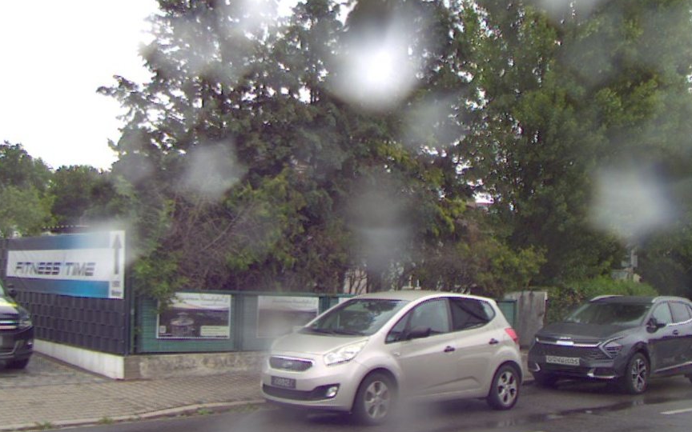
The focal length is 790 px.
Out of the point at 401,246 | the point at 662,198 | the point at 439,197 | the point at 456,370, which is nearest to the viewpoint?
the point at 456,370

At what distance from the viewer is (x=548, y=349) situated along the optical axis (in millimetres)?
14032

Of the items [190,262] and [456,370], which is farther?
[190,262]

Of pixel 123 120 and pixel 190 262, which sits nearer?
pixel 190 262

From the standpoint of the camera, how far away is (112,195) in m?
14.9

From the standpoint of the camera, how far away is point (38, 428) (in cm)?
796

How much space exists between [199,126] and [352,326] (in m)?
5.68

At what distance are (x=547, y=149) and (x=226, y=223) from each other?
9.55 metres

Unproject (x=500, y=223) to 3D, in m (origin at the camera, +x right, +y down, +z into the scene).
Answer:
(3.55, 0.20, 19.01)

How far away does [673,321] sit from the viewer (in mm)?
15436

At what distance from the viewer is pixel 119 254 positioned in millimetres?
11681

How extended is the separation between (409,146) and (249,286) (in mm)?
5339

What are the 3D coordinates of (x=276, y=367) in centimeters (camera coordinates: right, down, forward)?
(-85, 178, 951)

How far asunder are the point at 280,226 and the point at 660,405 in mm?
6757

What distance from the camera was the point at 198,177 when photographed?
1370 centimetres

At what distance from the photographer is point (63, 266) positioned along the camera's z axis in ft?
42.8

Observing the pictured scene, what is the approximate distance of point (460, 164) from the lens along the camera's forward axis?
71.1 feet

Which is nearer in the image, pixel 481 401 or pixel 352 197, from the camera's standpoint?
pixel 481 401

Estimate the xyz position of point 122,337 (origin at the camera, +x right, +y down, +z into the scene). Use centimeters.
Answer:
(-344, 177, 1173)

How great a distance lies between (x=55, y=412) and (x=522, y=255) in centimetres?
1227

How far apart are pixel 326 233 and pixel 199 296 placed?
3.09 m

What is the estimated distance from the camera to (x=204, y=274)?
12807mm

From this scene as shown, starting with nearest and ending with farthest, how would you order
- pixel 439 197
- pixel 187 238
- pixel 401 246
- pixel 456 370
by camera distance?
pixel 456 370
pixel 187 238
pixel 401 246
pixel 439 197
